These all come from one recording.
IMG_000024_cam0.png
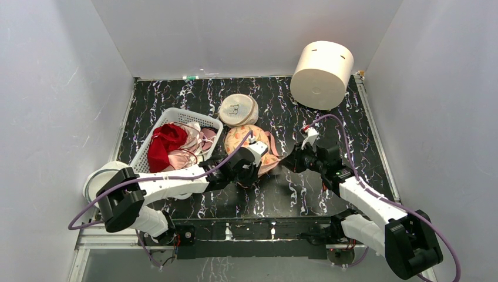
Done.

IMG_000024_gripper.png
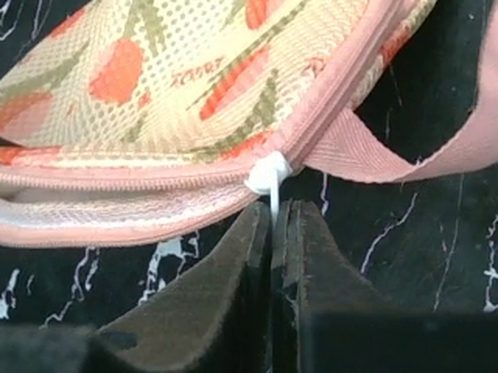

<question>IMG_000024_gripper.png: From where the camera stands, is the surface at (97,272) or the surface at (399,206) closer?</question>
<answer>The surface at (399,206)</answer>
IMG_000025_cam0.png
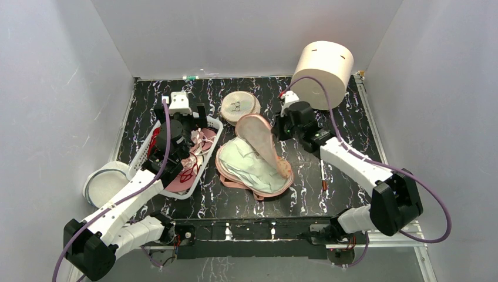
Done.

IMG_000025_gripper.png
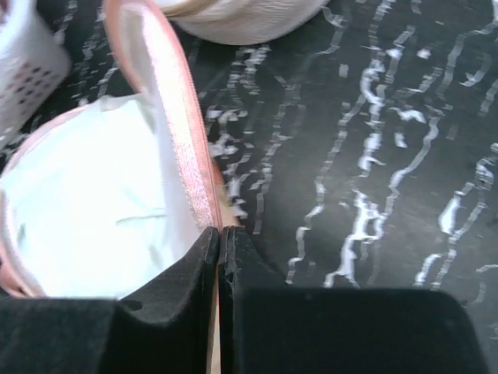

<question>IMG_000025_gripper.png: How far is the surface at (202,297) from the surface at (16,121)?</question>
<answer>0.320 m</answer>
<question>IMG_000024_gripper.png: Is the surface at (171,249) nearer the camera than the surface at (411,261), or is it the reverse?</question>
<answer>The surface at (411,261)</answer>
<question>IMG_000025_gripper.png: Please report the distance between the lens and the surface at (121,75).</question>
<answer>0.335 m</answer>
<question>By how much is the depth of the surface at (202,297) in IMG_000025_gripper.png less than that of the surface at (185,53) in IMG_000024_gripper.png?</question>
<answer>0.139 m</answer>
